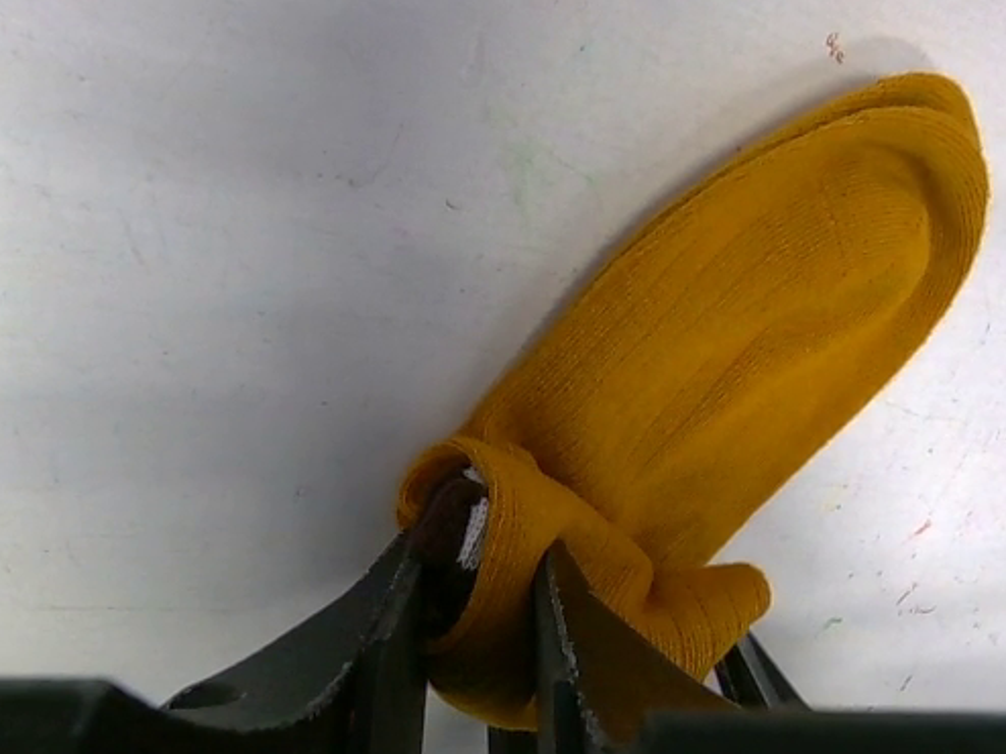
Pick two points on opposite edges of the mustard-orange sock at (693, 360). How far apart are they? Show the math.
Physical size ≈ 13.5 cm
Endpoints: (488, 722), (847, 92)
Apparent size = √((847 - 488)² + (722 - 92)²) = 725 px
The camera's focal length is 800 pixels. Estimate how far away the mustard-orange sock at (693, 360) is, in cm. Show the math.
Depth = focal length · physical size / apparent size = 800 · 13.5 / 725 = 14.9 cm
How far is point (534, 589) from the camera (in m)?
0.137
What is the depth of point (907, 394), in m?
0.200
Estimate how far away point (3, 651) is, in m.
0.133
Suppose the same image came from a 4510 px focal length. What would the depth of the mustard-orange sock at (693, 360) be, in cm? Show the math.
Depth = focal length · physical size / apparent size = 4510 · 13.5 / 725 = 84.0 cm
